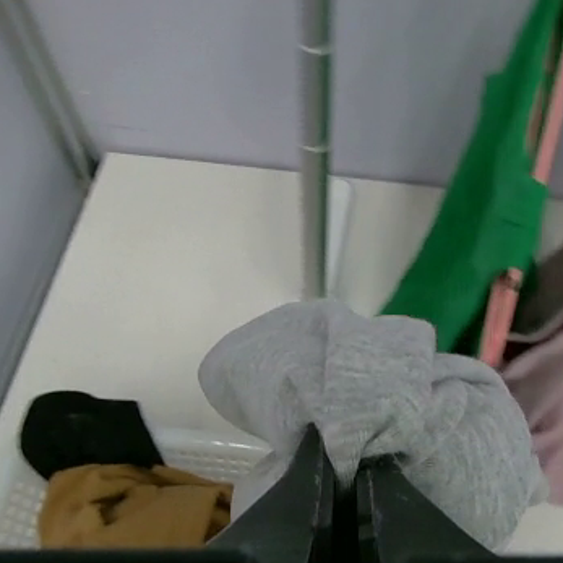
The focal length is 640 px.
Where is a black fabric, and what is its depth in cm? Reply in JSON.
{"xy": [70, 427], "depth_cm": 49.5}
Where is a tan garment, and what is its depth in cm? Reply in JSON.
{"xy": [98, 507], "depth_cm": 46.3}
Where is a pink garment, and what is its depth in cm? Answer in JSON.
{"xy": [560, 365], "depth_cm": 49.4}
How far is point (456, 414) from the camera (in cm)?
13.8
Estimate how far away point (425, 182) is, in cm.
77.9
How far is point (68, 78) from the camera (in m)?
0.697
